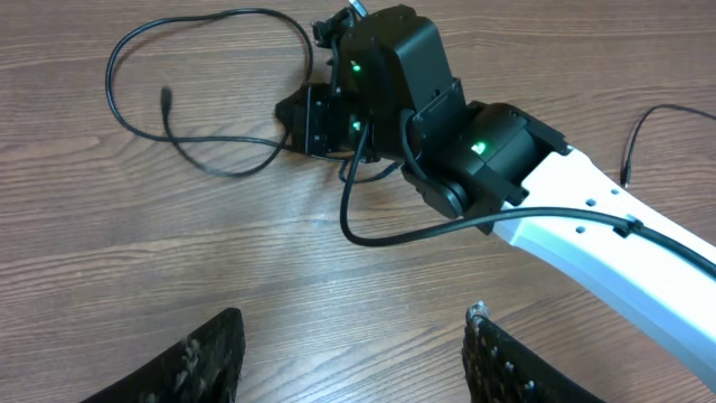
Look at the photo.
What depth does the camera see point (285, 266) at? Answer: 43.0 centimetres
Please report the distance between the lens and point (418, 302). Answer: 46.1 centimetres
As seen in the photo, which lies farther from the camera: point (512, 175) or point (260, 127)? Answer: point (260, 127)
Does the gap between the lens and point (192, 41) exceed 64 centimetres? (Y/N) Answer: N
